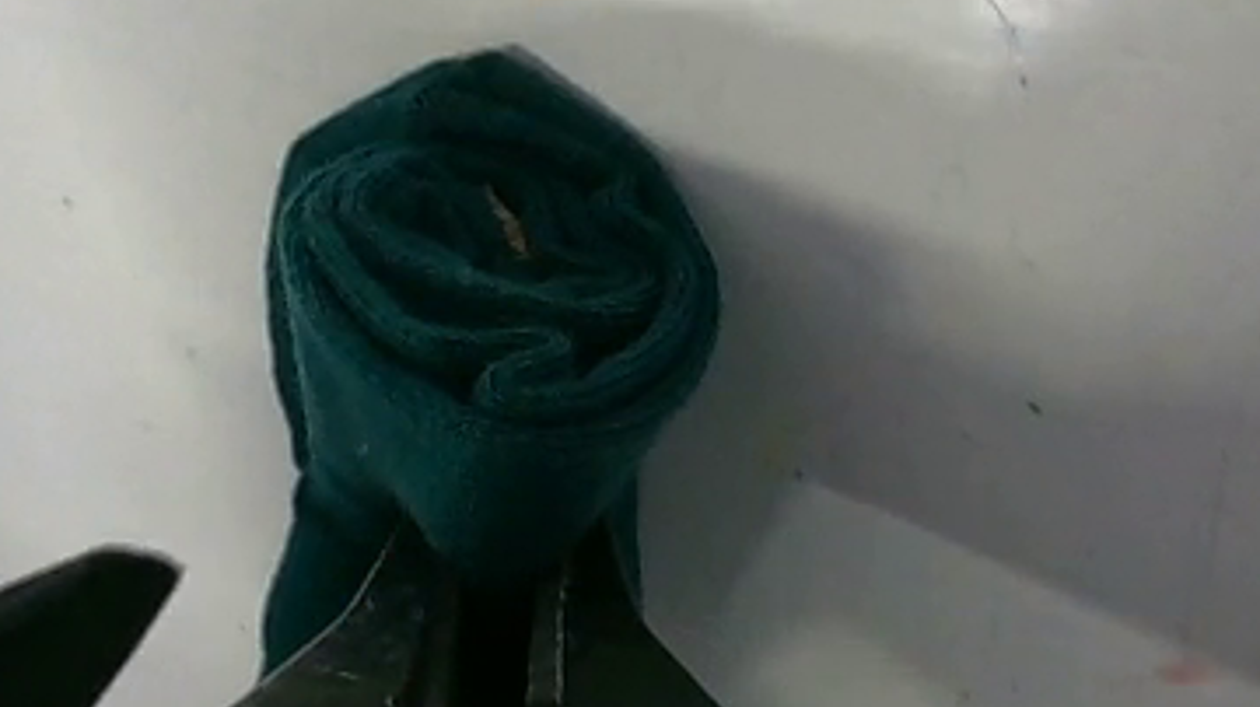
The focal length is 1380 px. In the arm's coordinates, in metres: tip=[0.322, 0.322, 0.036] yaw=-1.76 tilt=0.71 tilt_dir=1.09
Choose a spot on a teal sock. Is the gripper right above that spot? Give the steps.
Teal sock: at (484, 313)
Where the gripper would land: (648, 415)
Gap right in the picture ≈ -0.005 m
Gap up in the picture ≈ 0.025 m
Picture right, in the arm's axes = (cos(yaw), sin(yaw)) = (cos(-1.76), sin(-1.76)) = (-0.188, -0.982)
Picture up, in the arm's axes = (-sin(yaw), cos(yaw)) = (0.982, -0.188)
Move = gap right × picture right + gap up × picture up = -0.005 × (-0.188, -0.982) + 0.025 × (0.982, -0.188) = (0.025, 0.000) m
New position = tip + move = (0.322, 0.322) + (0.025, 0.000) = (0.347, 0.322) m
Length of the move = √(0.025² + 0.000²) = 0.025 m
Lined up (within 0.02 m)? 0.025 ≥ 0.02, so no
